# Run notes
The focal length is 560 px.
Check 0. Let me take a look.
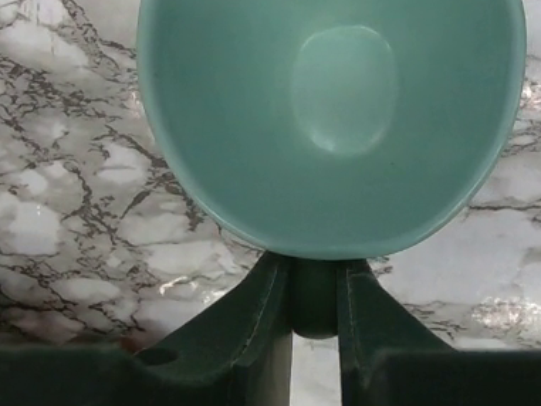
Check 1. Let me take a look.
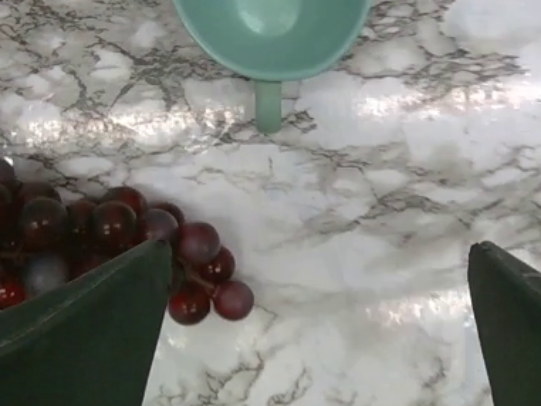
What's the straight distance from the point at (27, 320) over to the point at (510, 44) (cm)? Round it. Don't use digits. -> Twenty-eight centimetres.
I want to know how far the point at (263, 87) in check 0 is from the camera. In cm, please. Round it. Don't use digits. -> Sixteen centimetres.
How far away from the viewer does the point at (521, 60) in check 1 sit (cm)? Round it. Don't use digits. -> Twenty-nine centimetres.
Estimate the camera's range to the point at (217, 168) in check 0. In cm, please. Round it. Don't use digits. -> Fourteen centimetres.
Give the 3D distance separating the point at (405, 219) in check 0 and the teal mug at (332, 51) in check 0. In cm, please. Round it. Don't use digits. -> Seven centimetres.
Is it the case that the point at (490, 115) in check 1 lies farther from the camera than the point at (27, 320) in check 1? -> Yep.
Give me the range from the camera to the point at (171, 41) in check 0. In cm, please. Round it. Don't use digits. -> Thirteen centimetres.
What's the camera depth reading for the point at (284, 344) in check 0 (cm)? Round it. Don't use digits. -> Eleven centimetres.
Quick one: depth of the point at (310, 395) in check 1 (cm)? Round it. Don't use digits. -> Thirty-one centimetres.
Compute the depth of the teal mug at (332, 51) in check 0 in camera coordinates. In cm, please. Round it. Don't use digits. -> Seventeen centimetres.
